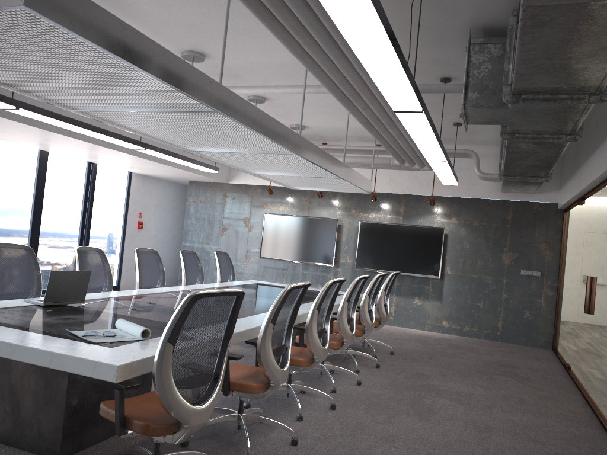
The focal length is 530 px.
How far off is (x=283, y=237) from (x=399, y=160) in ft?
11.7

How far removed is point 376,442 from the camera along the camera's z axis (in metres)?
3.92

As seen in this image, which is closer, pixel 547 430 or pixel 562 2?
pixel 562 2

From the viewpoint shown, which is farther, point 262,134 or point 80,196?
point 80,196

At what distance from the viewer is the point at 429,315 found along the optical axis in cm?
980

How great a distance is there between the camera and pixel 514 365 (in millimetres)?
7344

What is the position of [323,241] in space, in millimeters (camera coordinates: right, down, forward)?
(407, 277, 10457)

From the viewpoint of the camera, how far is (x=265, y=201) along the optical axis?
436 inches

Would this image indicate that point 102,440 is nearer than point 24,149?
Yes

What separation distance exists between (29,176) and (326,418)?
23.2 ft

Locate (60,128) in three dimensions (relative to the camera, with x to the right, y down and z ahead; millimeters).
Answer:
(-3225, -1319, 6984)

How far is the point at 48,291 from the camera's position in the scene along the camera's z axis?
404cm

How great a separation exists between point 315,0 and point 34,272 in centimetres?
353

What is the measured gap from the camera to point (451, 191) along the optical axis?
9.80 m

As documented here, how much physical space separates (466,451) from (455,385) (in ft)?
6.67

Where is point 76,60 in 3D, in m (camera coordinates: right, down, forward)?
(-1.25, -0.92, 2.90)

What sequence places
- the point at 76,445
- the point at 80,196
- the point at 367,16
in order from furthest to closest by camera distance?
the point at 80,196 > the point at 76,445 > the point at 367,16

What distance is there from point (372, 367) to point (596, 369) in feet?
7.88

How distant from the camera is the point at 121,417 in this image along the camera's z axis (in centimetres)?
266

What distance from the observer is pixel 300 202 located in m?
10.8

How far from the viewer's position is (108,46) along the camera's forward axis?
2.64 metres

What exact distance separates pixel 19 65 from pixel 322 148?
656 centimetres

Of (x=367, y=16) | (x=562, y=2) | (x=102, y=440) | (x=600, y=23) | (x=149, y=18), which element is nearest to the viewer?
(x=367, y=16)
